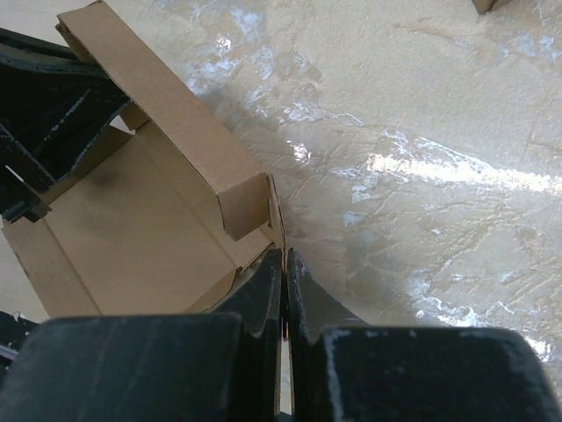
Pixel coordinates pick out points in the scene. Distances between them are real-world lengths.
dist point (x=323, y=216) to point (x=251, y=229)?
2.9 inches
Which is further off, point (x=446, y=94) or point (x=251, y=229)?
point (x=446, y=94)
Is the gap between the camera and point (x=107, y=244) smaller than 4 inches?
no
For this image, determine the depth of point (x=18, y=273).
11.0 inches
Estimate depth: point (x=521, y=143).
6.9 inches
